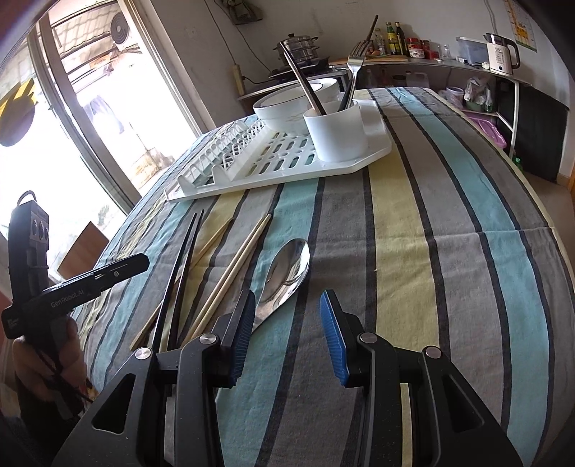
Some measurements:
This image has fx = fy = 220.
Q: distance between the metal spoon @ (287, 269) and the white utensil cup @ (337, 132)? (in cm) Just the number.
15.6
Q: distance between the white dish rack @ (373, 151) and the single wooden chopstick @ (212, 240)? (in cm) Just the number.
21.0
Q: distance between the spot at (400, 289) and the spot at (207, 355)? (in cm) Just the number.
12.9
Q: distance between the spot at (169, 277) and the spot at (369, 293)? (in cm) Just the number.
21.0
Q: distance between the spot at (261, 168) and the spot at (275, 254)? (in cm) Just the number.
16.3
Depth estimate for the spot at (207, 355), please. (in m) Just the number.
0.065
